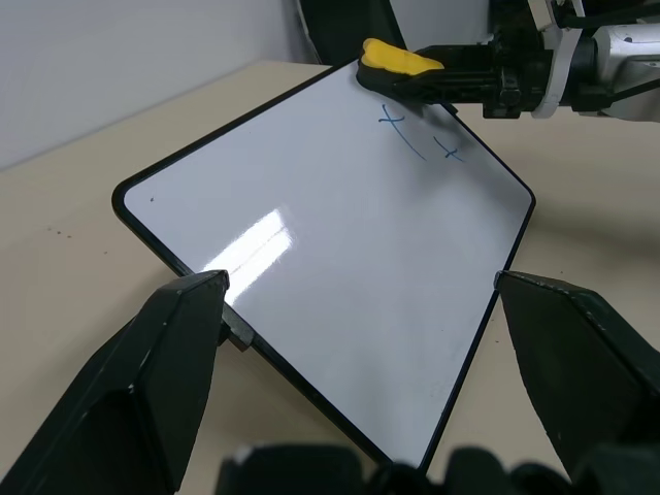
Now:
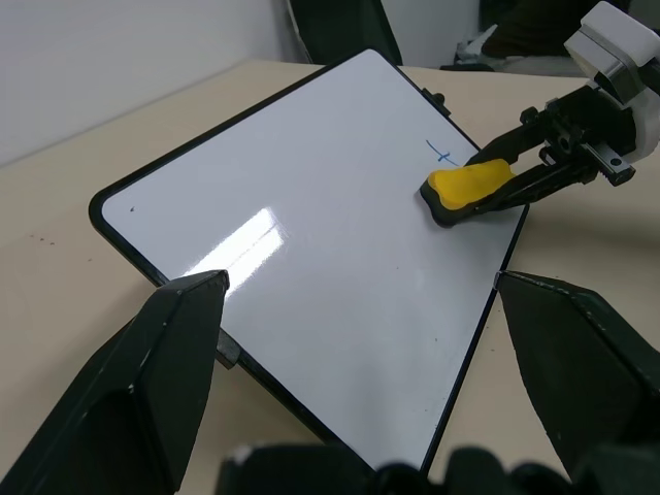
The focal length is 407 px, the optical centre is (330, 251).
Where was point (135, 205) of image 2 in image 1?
[155, 196]
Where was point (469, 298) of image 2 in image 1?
[474, 294]
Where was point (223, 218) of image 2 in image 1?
[237, 211]
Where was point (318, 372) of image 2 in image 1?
[327, 360]
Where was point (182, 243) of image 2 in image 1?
[198, 234]
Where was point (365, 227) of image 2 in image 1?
[374, 222]
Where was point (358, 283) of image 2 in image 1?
[366, 276]
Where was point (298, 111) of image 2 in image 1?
[310, 110]
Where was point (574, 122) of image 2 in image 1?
moved
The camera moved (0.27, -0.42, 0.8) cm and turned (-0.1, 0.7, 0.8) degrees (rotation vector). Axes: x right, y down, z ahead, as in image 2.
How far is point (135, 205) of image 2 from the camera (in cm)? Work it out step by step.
Same point in image 1: (155, 196)
Lens distortion: small
Corrected for the turn = (155, 196) rotated by (0.1, -0.7, -0.8) degrees = (148, 197)
Disparity in x = 148 − 135 = 13 px
Pixels from centre = 148 − 330 = -182 px
Depth = (focal length × move right − pixels from centre × move ahead) / disparity = (407 × 0.27 − (-182) × 0.8) / 13 = (109.89 − (-145.6)) / 13 = 255.49 / 13 = 19.7 cm
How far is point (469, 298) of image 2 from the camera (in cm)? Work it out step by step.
Same point in image 1: (474, 294)
Lens distortion: small
Corrected for the turn = (474, 294) rotated by (0.1, -0.7, -0.8) degrees = (469, 291)
Disparity in y = 291 − 298 = -7 px, too small to triangulate
Estimated depth ≈ 27.1 cm
